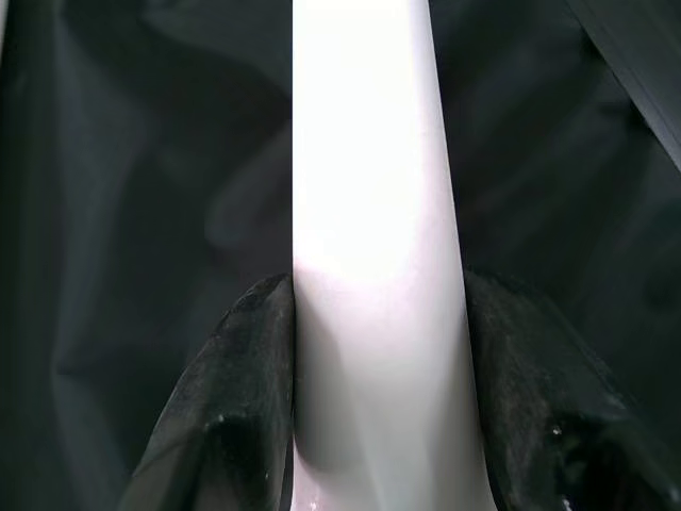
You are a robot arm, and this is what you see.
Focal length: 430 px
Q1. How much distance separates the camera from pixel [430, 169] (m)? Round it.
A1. 0.09 meters

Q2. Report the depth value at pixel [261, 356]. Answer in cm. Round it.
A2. 7 centimeters

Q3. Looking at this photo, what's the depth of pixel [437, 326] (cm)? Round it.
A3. 8 centimeters

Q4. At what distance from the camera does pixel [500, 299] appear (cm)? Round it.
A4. 7 centimeters

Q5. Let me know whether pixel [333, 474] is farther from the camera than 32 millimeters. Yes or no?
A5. yes

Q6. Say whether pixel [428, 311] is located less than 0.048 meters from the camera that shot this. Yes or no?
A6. no

